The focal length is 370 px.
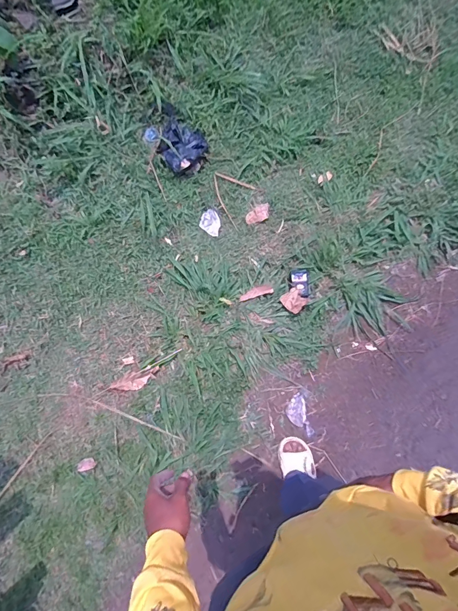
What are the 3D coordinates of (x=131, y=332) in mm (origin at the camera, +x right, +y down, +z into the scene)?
(-392, 109, 1467)

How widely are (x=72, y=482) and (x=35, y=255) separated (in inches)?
34.40

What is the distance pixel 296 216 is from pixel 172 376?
0.851 metres

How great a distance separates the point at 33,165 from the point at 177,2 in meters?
1.017

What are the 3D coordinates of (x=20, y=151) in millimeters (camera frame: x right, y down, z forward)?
(-873, -646, 1536)

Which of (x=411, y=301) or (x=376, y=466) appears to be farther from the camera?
(x=411, y=301)

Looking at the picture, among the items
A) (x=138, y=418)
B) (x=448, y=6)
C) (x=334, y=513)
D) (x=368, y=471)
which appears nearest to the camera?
(x=334, y=513)

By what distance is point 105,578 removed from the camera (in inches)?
47.10

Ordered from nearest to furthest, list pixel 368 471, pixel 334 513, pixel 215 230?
pixel 334 513, pixel 368 471, pixel 215 230

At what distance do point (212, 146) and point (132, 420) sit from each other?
1213 mm

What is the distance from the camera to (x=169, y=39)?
1687 millimetres

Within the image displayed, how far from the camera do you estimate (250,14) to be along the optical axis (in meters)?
1.778

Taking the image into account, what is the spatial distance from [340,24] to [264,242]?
1.233 m

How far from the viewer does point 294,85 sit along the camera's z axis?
5.709ft

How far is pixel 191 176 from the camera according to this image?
160.1cm

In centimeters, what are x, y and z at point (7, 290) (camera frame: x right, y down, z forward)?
(-87.6, -5.9, 144.5)

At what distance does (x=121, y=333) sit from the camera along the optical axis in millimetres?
1466

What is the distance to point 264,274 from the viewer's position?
1.512m

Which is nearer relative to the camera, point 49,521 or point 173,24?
point 49,521

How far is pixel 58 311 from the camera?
1.464m

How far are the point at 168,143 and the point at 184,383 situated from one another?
100.2cm

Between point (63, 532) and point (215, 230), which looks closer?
point (63, 532)

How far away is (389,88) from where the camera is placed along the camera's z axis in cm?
174.4
